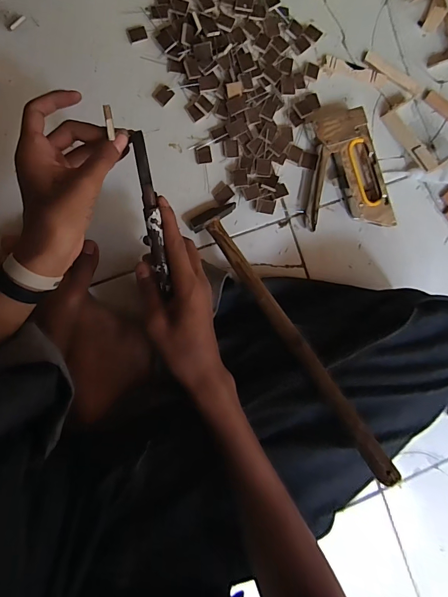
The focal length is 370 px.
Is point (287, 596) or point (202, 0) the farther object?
point (202, 0)

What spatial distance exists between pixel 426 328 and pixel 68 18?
564mm

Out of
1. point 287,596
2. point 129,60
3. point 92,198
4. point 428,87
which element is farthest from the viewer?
point 428,87

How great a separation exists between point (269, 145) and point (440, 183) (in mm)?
267

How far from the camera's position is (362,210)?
54.9cm

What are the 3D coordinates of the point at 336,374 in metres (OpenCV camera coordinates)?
(0.112, 0.070, 0.456)

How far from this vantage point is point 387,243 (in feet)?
1.94

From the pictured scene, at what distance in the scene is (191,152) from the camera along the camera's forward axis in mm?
481

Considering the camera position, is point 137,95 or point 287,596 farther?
point 137,95

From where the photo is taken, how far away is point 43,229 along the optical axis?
27.5cm

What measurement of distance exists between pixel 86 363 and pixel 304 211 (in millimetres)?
350

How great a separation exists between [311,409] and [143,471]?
0.19 metres

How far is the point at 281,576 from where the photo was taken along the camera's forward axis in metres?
0.39

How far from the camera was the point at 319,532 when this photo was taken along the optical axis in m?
0.47

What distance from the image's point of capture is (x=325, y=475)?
1.510 feet

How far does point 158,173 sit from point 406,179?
367 millimetres

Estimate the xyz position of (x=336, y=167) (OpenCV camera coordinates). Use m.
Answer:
(0.155, -0.193, 0.542)

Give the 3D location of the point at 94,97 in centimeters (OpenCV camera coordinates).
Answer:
(-16.7, -26.3, 42.2)

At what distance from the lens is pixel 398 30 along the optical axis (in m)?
0.54

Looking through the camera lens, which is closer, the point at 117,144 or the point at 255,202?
the point at 117,144

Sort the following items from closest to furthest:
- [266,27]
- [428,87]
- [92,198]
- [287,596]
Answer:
[92,198], [287,596], [266,27], [428,87]

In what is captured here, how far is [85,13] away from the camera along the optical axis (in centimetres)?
39.8

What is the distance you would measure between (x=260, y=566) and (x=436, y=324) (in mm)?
293
